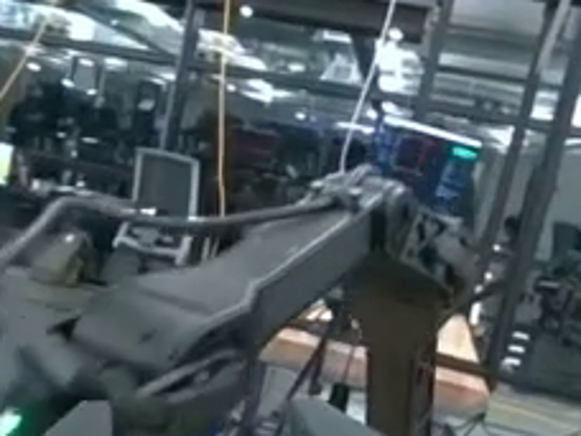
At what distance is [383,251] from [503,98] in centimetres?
446.3

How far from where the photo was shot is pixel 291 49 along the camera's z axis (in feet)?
16.13

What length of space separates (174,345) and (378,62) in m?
4.64

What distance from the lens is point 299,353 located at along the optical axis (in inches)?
78.86

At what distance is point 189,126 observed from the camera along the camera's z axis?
16.221 feet

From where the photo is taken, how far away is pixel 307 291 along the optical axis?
17.55 inches

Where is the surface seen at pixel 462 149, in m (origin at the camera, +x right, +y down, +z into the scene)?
(0.658, -0.264, 3.510)

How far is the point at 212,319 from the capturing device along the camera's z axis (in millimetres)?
379

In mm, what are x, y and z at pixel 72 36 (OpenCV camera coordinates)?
(-1323, -1096, 4955)

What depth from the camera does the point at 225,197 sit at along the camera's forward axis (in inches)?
194.42

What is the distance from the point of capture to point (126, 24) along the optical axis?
4947 millimetres

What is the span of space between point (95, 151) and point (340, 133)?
144.4 centimetres

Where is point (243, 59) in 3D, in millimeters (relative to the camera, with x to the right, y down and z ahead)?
(-296, -910, 4928)

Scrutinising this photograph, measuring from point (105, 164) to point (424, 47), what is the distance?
192.2cm

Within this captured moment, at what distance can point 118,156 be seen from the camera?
4.96 metres

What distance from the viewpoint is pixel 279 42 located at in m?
4.92

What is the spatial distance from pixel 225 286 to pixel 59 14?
16.106ft

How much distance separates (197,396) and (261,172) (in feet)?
15.05
